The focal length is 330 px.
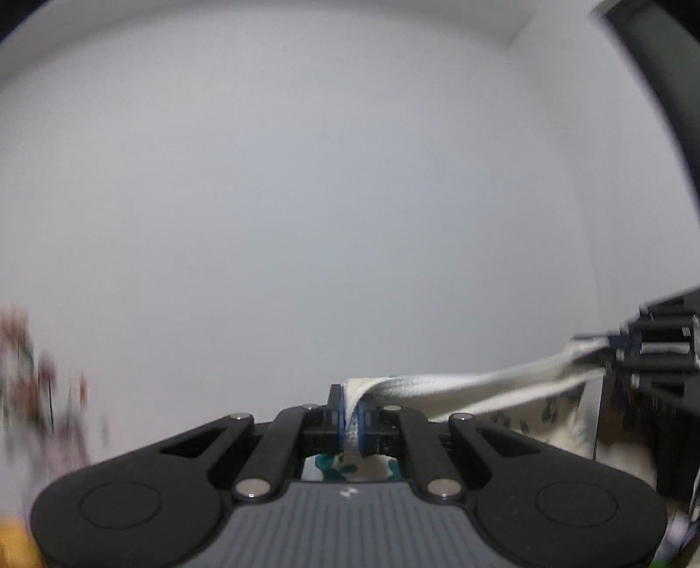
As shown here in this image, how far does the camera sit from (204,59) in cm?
81.7

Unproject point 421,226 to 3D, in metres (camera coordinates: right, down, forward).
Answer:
(0.203, -0.269, 0.930)

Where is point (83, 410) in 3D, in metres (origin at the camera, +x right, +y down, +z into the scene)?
(-0.765, 0.267, 0.658)

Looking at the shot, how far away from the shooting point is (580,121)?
958 millimetres

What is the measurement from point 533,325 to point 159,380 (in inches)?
45.85

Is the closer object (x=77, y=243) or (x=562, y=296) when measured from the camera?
(x=77, y=243)

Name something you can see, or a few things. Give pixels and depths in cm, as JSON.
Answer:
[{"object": "plain white wall", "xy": [350, 196], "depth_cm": 88.7}]

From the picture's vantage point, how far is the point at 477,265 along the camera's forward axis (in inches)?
37.98

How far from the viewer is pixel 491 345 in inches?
37.66

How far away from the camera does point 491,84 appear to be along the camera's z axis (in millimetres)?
1083

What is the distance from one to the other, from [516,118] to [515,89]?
22.2 centimetres

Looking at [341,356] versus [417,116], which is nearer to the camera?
[341,356]

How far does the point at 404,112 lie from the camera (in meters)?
0.963

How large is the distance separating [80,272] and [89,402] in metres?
0.369

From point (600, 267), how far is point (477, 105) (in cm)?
84.5

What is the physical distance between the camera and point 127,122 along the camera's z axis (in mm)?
743

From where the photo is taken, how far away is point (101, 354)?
0.687m
